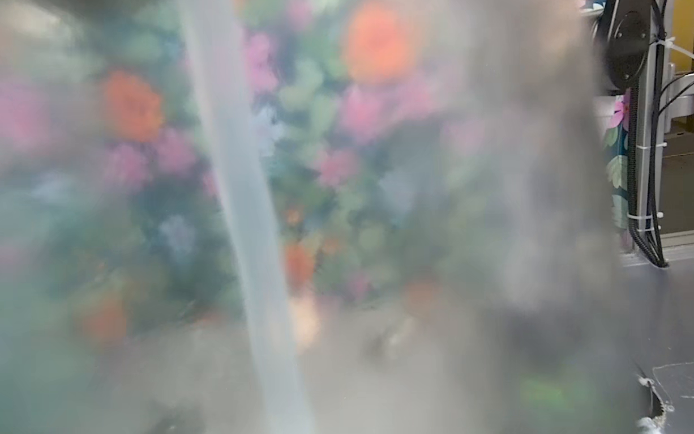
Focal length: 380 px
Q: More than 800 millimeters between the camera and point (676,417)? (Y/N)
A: N
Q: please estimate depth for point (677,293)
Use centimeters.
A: 59.8 centimeters
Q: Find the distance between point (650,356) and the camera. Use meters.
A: 0.505 meters
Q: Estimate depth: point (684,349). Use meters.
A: 0.501 meters
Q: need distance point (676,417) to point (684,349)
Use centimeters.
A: 12.1 centimeters
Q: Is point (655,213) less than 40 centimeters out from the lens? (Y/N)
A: N
